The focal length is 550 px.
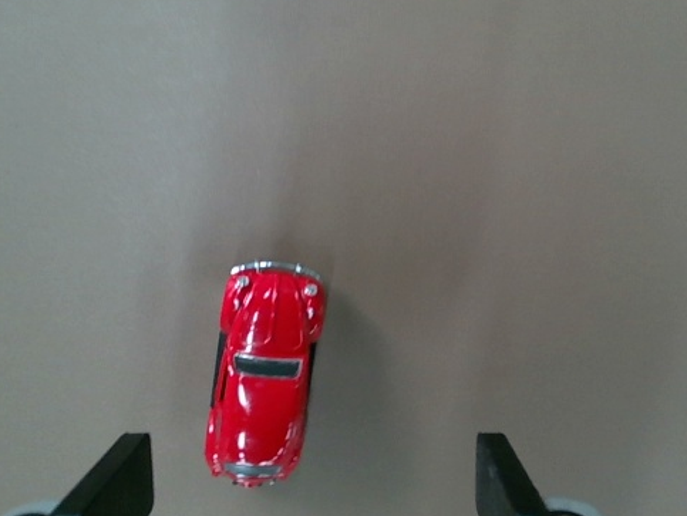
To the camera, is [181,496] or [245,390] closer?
[245,390]

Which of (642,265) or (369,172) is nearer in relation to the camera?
(369,172)

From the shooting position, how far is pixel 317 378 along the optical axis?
284 mm

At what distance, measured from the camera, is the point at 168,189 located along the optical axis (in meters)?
0.258

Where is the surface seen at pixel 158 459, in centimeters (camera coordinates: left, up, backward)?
(9.3, -10.1, -28.1)

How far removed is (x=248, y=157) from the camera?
26.0 centimetres

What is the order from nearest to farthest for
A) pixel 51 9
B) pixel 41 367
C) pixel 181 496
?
1. pixel 51 9
2. pixel 41 367
3. pixel 181 496

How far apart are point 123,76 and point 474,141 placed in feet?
0.555

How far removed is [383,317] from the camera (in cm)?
28.3

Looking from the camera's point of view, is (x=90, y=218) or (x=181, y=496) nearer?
(x=90, y=218)

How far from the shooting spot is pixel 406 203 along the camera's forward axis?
27.4 centimetres

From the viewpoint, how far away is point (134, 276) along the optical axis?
263 millimetres

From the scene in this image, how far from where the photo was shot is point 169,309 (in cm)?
26.8

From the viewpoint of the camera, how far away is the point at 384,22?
0.844 ft

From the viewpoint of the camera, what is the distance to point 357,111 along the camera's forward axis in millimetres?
263

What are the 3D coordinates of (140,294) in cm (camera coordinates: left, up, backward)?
(9.7, -1.7, -26.5)

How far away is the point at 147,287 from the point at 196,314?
1.05 inches

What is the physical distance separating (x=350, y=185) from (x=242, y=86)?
0.069m

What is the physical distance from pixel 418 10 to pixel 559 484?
0.266 metres

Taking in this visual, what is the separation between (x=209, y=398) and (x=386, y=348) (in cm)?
9.2

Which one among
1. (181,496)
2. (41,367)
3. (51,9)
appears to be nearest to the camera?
(51,9)

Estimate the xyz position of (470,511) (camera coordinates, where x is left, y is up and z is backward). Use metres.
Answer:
(-0.070, -0.140, -0.309)

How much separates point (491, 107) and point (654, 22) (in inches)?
3.84
